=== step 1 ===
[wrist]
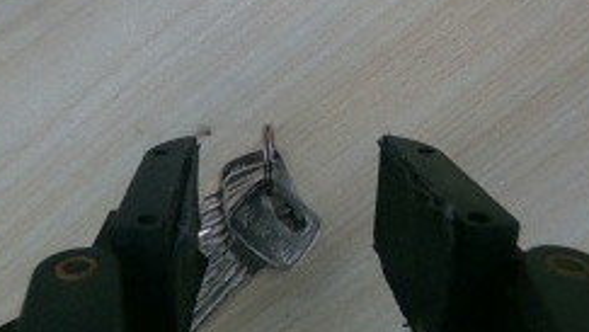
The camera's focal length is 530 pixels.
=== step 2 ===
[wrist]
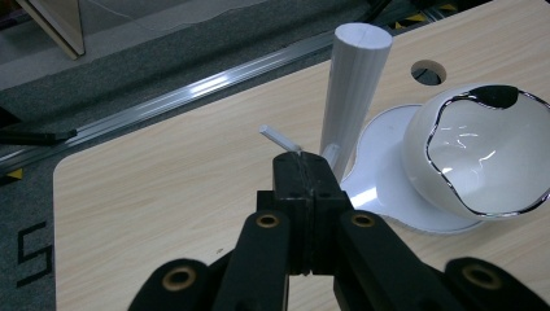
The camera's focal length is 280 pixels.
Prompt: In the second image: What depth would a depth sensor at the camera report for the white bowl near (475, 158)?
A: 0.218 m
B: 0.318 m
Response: B: 0.318 m

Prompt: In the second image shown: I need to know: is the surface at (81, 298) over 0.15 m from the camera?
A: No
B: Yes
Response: B: Yes

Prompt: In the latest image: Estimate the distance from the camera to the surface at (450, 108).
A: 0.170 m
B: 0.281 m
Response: B: 0.281 m

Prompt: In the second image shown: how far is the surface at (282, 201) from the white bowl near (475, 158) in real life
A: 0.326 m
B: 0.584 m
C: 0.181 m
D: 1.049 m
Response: A: 0.326 m

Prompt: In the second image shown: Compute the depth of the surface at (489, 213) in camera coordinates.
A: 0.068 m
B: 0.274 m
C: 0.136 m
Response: B: 0.274 m

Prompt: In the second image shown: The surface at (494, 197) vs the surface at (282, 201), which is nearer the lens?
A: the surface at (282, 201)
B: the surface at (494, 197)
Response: A: the surface at (282, 201)

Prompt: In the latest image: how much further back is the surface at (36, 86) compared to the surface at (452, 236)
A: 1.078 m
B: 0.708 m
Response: A: 1.078 m

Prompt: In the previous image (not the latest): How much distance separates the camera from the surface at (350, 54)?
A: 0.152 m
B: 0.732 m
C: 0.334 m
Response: A: 0.152 m

